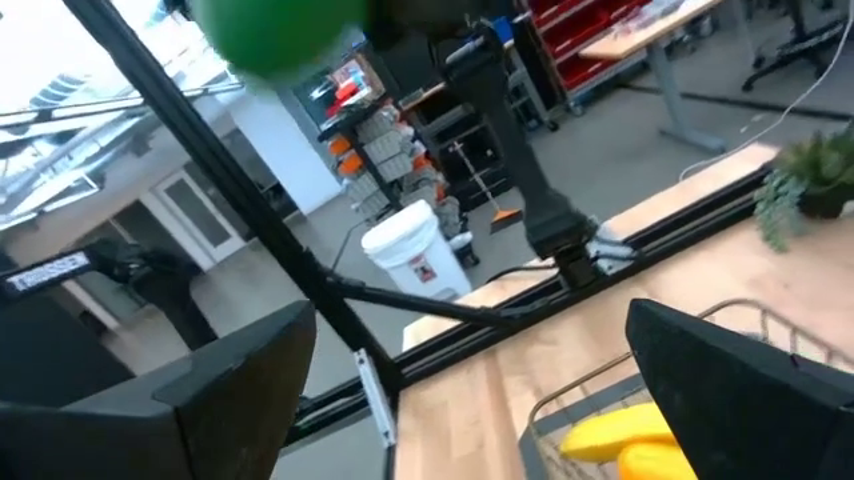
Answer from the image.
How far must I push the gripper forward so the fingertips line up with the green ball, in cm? 7.8 cm
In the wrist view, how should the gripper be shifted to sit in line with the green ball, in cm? Left 6.8 cm; up 7.2 cm
